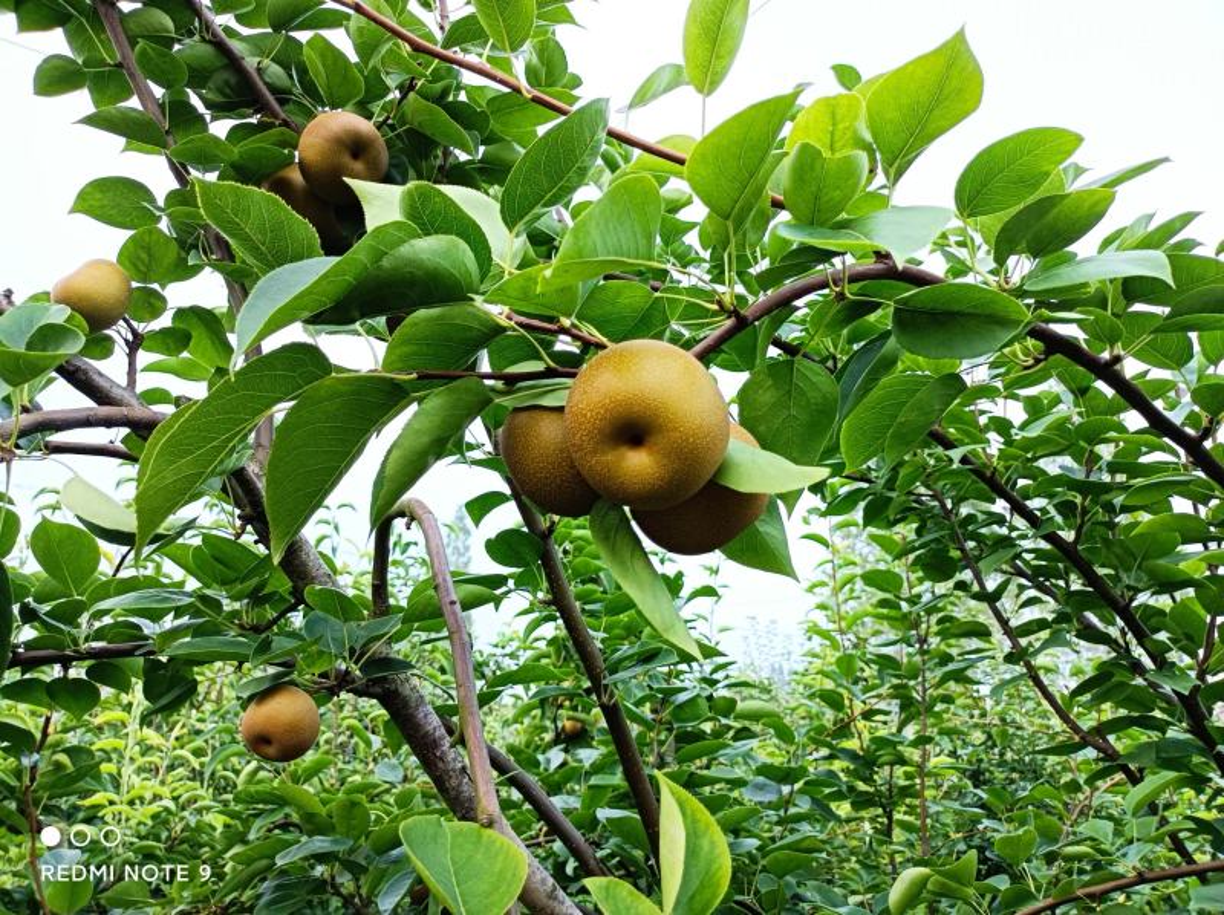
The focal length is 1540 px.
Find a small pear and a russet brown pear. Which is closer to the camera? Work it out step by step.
Small pear: pixel (340, 155), depth ≈ 114.6 cm
Russet brown pear: pixel (646, 424), depth ≈ 73.3 cm
Depths: 73.3 < 114.6
Closer to the camera: russet brown pear
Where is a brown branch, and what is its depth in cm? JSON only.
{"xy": [592, 672], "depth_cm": 120.7}
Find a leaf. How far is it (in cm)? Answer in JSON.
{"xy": [216, 430], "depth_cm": 74.2}
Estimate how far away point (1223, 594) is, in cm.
115.5
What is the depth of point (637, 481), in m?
0.742
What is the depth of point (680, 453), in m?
0.737
